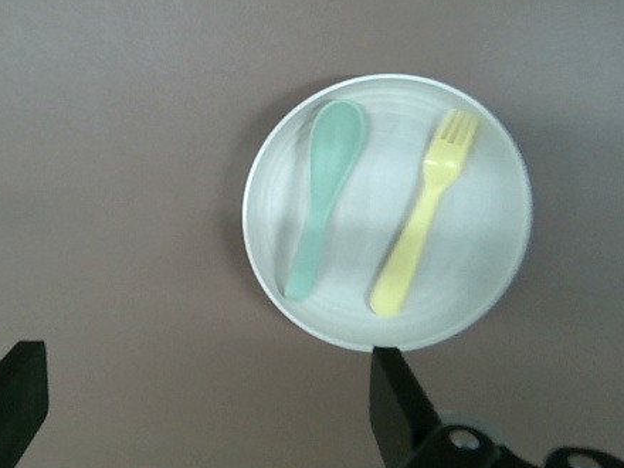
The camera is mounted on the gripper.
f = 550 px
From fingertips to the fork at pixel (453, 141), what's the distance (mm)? The fork at pixel (453, 141) is 288 mm away.
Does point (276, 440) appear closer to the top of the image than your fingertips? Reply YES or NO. NO.
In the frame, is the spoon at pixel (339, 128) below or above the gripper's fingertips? The spoon at pixel (339, 128) appears above the gripper's fingertips in the frame.
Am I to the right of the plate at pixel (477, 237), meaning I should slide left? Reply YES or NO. NO
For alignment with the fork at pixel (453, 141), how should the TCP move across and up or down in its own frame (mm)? Move 158 mm to the right and 62 mm up.
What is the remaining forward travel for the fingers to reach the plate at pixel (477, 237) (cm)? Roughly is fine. The plate at pixel (477, 237) is 24 cm ahead.
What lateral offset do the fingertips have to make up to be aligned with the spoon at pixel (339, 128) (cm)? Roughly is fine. 8 cm to the right, roughly.
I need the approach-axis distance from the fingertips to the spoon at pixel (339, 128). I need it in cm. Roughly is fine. About 23 cm along the axis.
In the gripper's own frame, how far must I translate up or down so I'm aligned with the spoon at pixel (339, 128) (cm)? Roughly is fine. Move 7 cm up.
